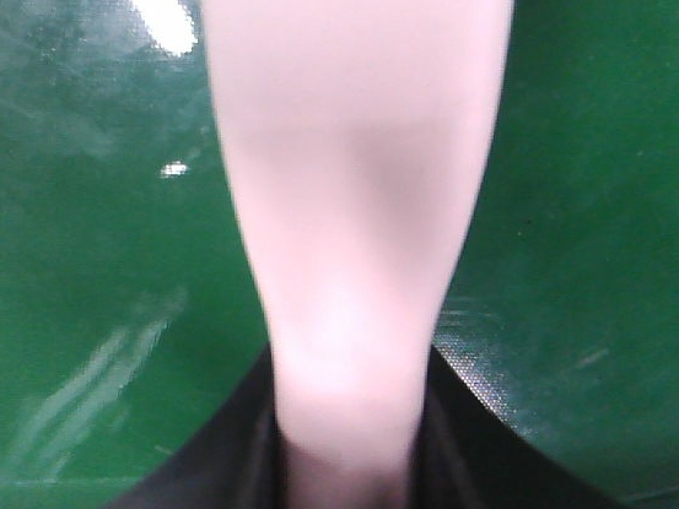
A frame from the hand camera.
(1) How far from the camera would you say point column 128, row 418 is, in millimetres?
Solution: Roughly 185 millimetres.
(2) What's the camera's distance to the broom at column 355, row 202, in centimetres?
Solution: Depth: 8.3 centimetres.
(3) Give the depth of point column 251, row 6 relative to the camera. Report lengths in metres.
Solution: Roughly 0.079 metres.
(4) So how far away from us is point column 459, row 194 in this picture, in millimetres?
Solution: Close to 95 millimetres.
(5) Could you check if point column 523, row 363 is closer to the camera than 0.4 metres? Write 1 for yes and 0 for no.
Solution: 1
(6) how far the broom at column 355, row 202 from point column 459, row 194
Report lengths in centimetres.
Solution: They're about 2.1 centimetres apart.
